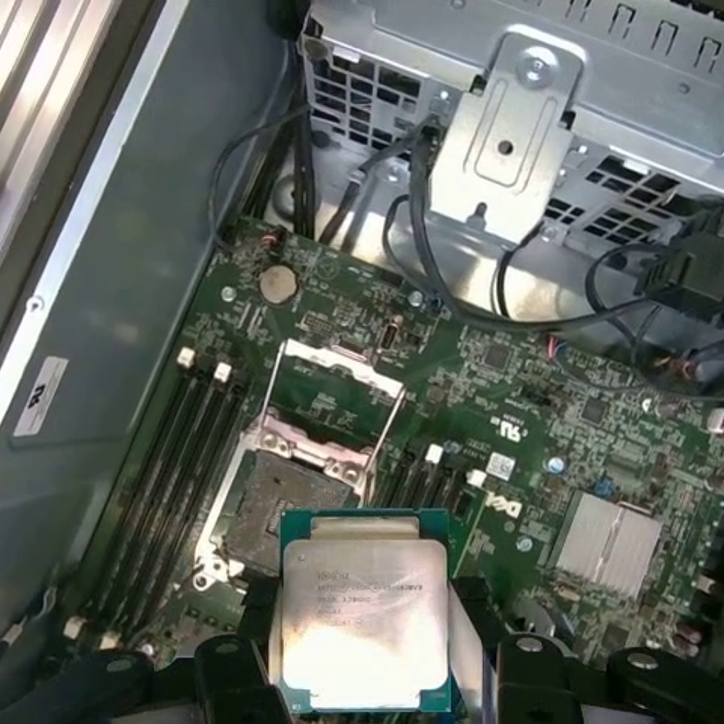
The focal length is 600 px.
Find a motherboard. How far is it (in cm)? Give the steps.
Location: (582, 490)
Opposite edges: (143, 420), (697, 642)
Apparent span = sqrt((697 - 143)**2 + (642 - 420)**2) = 597 px
Real span ~ 30.8 cm
Distance = focal length * real span / apparent span = 600 * 30.8 / 597 = 31.0 cm
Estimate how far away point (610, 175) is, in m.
0.266
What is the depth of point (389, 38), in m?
0.249
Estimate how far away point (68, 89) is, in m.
0.358
